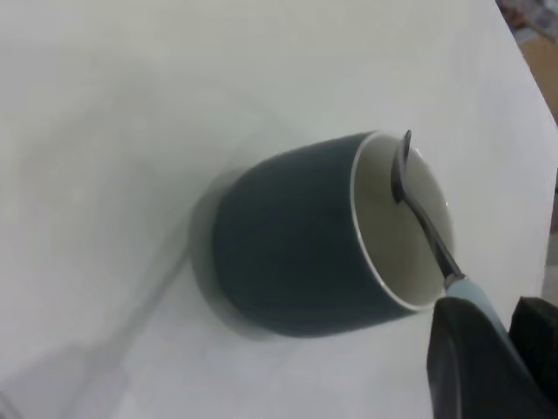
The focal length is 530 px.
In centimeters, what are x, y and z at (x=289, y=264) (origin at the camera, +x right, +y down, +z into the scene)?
(0.2, 2.1, 23.4)

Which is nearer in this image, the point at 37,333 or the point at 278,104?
the point at 37,333

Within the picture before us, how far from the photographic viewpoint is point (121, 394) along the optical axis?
0.222 meters

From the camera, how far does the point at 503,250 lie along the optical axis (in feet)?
1.719

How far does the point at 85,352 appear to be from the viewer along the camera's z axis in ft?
0.707

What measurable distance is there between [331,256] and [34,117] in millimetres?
138

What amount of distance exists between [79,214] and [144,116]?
0.064 metres

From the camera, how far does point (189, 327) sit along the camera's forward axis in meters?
0.253

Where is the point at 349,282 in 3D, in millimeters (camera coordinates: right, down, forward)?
(27, 28, 222)

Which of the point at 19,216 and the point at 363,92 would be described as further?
the point at 363,92

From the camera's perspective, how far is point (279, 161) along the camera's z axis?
0.264 meters

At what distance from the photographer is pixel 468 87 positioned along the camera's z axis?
566mm

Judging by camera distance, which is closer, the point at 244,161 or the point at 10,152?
the point at 10,152

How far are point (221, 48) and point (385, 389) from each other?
0.236 meters

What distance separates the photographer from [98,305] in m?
0.224

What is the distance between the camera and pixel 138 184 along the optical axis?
0.254 metres

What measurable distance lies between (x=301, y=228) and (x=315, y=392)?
11.7cm

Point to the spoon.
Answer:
(422,219)
